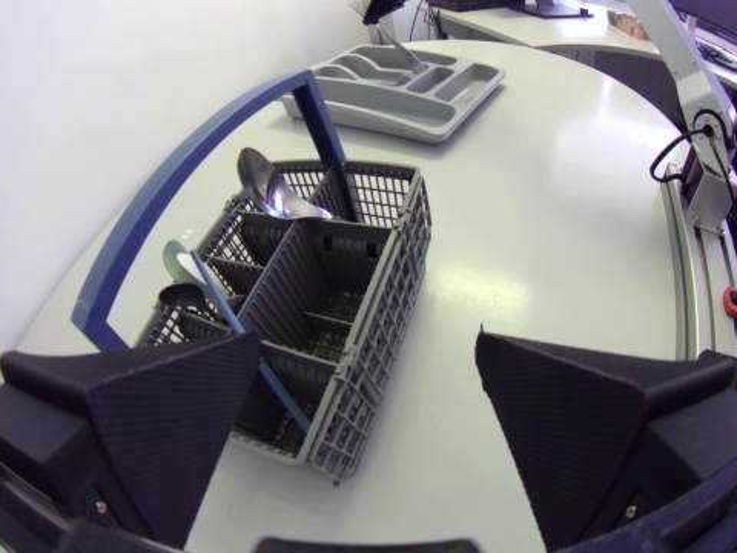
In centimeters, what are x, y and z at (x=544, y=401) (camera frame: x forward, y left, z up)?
(6.8, -3.9, -2.9)

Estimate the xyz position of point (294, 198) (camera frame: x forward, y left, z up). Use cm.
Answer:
(24.1, 5.3, 5.5)

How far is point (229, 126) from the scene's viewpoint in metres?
0.157

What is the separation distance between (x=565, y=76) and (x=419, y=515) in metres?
0.789

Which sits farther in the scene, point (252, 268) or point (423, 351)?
point (423, 351)

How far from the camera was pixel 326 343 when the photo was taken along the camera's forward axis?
11.19 inches

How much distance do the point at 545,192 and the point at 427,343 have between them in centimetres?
23.9

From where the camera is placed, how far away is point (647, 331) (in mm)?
247

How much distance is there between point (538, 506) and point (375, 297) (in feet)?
0.484

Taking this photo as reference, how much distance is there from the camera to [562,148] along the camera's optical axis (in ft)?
1.368

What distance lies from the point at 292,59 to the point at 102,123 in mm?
594

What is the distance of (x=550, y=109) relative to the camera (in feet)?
1.583

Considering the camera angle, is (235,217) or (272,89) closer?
(272,89)

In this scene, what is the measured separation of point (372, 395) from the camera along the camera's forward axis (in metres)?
0.226

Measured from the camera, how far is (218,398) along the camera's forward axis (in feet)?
0.256

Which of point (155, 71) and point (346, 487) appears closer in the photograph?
point (346, 487)

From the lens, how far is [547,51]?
0.719 meters
